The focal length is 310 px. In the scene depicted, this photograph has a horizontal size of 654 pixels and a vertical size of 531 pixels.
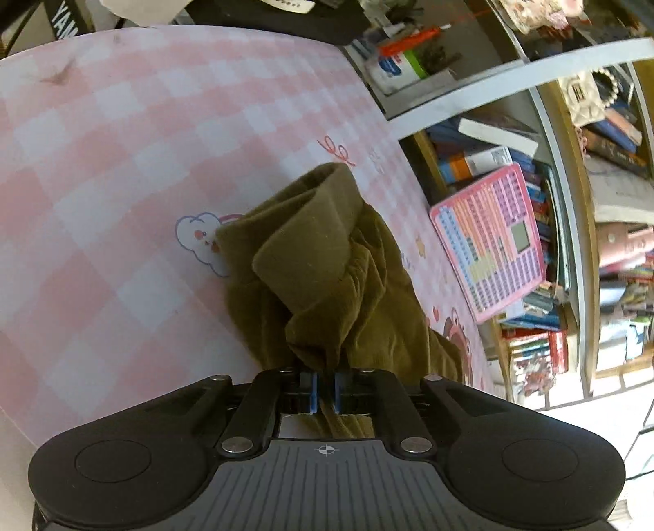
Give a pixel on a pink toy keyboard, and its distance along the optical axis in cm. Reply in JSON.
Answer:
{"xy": [490, 241], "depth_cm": 55.2}

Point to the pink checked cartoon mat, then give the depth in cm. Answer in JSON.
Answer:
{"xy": [122, 143], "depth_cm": 12.4}

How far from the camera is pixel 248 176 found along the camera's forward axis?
0.20 metres

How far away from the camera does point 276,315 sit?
15.1 cm

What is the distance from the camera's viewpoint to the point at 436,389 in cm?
8.7

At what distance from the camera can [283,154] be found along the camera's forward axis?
0.762 feet

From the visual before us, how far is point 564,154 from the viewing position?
0.45 metres

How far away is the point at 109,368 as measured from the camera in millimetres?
103

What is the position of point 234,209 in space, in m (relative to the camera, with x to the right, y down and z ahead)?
(-0.058, -0.045, 0.181)

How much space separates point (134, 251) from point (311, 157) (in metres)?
0.19

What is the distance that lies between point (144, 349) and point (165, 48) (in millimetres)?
205

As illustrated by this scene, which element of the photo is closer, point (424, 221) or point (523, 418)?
point (523, 418)

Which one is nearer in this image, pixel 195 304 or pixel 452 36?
pixel 195 304

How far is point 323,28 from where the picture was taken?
0.33 m

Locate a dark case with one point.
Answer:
[285,20]

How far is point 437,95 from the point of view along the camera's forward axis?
17.63 inches

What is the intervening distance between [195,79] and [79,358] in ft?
0.64

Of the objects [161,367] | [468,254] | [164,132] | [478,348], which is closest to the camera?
[161,367]

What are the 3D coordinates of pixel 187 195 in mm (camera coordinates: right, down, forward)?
(-79, -49, 155)

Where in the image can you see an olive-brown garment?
(319,253)

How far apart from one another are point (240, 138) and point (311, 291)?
0.441 feet
